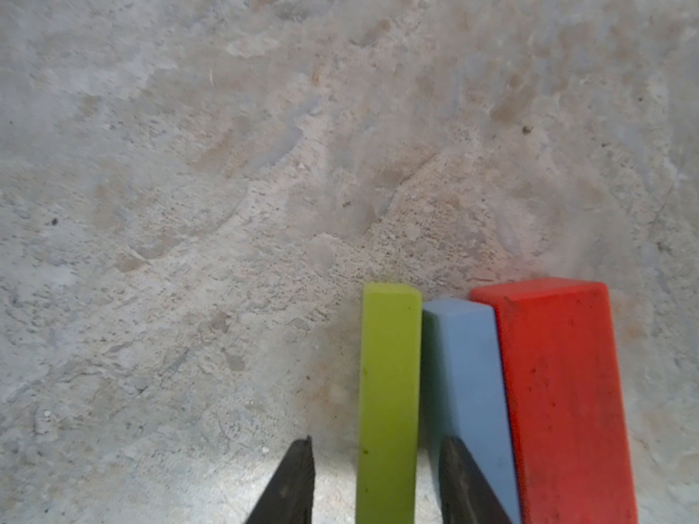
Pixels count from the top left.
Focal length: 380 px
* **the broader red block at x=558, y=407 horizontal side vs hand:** Right.
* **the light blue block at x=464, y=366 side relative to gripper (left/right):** Right.
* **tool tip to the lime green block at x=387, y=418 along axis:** 5mm.
